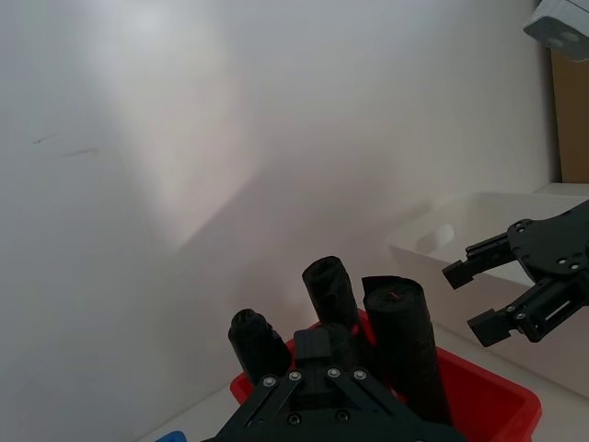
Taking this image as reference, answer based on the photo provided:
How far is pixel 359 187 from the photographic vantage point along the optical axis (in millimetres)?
573

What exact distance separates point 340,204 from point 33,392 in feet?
1.462

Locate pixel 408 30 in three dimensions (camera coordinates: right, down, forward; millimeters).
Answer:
(181, -300, 584)

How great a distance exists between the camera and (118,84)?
40.8cm

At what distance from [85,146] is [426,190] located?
524mm

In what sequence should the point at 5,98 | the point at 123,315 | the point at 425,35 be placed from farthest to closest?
the point at 425,35 → the point at 123,315 → the point at 5,98

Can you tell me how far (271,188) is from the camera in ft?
1.664

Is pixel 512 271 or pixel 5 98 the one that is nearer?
pixel 5 98

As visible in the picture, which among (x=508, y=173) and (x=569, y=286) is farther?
(x=508, y=173)

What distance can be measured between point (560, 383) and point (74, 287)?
0.525 meters

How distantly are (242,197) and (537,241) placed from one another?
1.122 feet

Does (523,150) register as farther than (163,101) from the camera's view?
Yes

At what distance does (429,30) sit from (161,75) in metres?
0.446

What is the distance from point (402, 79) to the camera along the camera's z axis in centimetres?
59.2

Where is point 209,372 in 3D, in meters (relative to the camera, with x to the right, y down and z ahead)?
(-0.116, 0.209, 0.481)

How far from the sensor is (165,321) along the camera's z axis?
452 mm

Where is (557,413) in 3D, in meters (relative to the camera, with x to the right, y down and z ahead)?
(0.249, 0.189, 0.343)

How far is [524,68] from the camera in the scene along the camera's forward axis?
72.7 centimetres

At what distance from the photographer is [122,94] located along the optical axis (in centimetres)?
41.2

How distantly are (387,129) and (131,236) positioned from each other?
0.414m

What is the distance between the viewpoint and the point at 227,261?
1.591ft

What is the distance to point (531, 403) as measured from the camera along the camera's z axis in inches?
10.59

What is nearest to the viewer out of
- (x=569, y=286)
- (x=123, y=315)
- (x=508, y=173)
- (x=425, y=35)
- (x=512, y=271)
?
(x=569, y=286)
